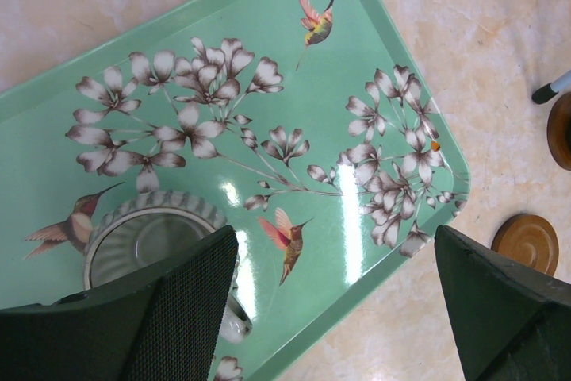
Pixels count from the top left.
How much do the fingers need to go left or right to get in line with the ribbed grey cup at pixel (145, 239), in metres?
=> In the left-right direction, the ribbed grey cup at pixel (145, 239) is displaced from the claw by 0.154 metres left.
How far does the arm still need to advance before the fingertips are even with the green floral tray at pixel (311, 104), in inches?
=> Along the tool axis, the green floral tray at pixel (311, 104) sits beyond the tool tip by 7.6 inches.
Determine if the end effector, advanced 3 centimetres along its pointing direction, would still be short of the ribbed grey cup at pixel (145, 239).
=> Yes.
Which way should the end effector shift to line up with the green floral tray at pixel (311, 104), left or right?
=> In the photo, the green floral tray at pixel (311, 104) is found to the left of the gripper.
